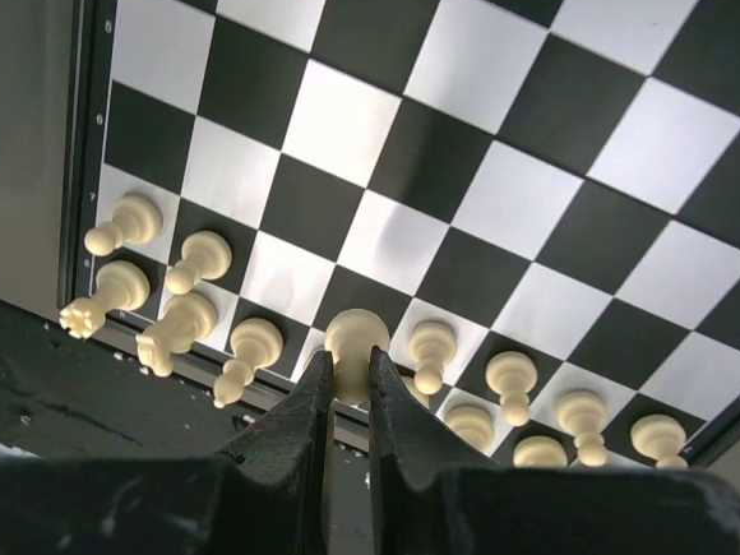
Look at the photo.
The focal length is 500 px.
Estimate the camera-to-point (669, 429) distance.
21.2 centimeters
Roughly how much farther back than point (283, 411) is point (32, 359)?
19.8 centimeters
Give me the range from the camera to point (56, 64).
21.3 centimeters
